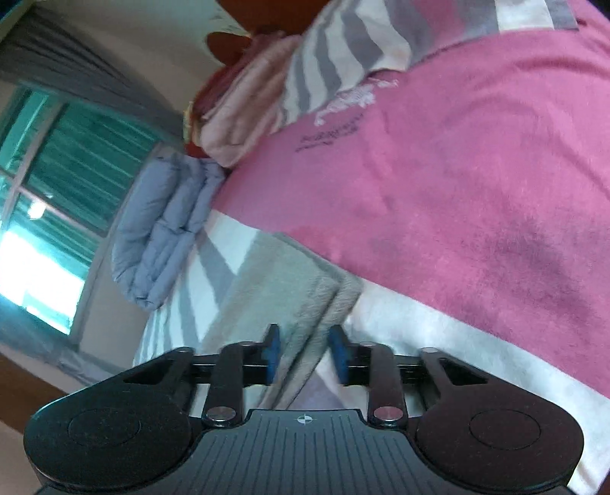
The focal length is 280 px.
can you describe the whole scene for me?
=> it's a bedroom seen at a steep tilt, with a bed covered in pink fabric and grey and white stripes. a folded grey-green cloth lies on the bed, and more folded bedding is piled farther back. on the left there's a bright window with grey curtains, and a black gripper shows at the bottom.
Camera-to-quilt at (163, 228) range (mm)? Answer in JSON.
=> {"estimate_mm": 810}
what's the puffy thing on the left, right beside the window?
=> it's a folded blue-grey quilt or comforter.
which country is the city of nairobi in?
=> nairobi is in kenya.
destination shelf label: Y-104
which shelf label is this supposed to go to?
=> it should go to Y-104.
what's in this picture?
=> a tilted view of a bed with pink and striped bedding, a folded grey-green cloth on it, and a window in the background.
